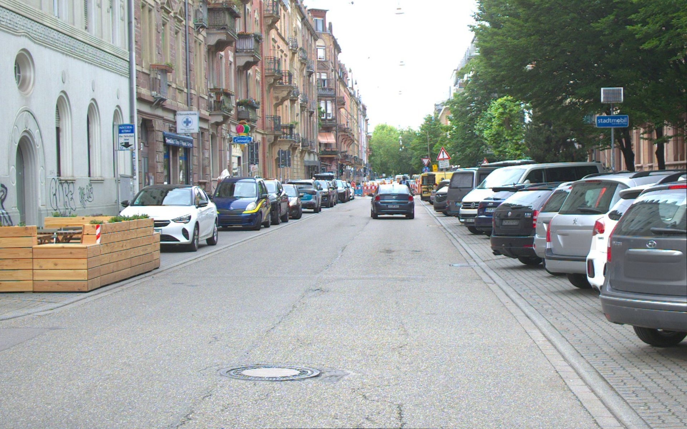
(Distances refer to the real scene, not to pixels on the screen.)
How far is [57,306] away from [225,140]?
4078 centimetres

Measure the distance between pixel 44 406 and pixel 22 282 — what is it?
8596 millimetres

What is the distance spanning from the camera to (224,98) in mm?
55068

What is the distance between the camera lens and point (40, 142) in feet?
91.3

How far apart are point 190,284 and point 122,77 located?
60.6ft

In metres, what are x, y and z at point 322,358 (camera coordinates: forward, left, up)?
(10.59, 0.16, -1.28)

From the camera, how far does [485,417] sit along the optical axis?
8.16 m

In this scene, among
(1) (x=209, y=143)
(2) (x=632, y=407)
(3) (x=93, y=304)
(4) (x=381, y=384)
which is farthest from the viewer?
(1) (x=209, y=143)

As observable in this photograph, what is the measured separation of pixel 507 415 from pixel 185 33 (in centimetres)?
3884

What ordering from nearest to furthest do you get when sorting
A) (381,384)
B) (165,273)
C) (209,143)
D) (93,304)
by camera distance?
(381,384), (93,304), (165,273), (209,143)

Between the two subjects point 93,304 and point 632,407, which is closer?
point 632,407

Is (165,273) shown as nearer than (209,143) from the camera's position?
Yes

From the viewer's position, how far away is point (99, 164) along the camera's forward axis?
33.8 m

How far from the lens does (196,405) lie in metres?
8.43

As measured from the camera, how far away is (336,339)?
38.9 ft

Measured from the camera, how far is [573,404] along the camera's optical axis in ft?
28.6

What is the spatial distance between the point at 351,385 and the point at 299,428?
158 cm

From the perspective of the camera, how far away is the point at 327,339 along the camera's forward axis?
39.0ft

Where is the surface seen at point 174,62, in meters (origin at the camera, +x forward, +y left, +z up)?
(44.15, 6.00, 5.30)

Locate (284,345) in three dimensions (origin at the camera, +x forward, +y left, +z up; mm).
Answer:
(11303, 519, -1241)

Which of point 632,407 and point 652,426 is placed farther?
point 632,407

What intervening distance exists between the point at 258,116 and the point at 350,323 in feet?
163

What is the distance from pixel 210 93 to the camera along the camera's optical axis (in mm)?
49979
